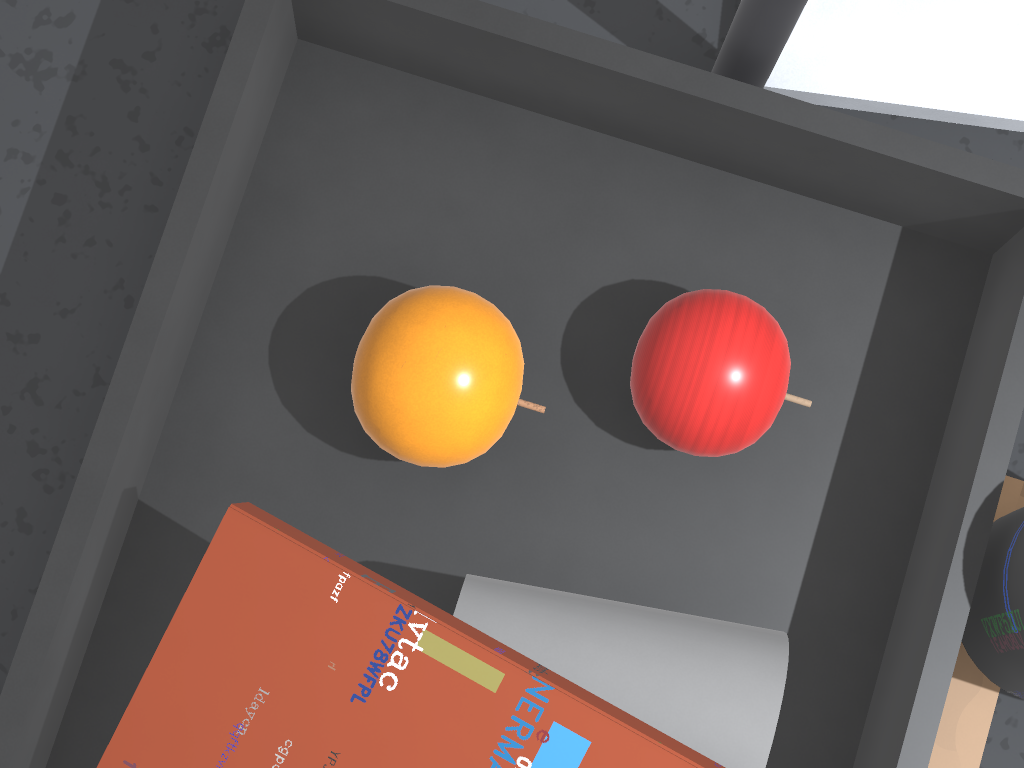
Point <129, 479> is at a depth of 75 centimeters.
Looking through the camera, point <180, 574> is about 78 centimeters away.
Taking depth into account, point <180, 574> and point <97, 241> are 13 centimeters apart.
Judging by eye, point <769, 594> is 78 centimeters from the camera.
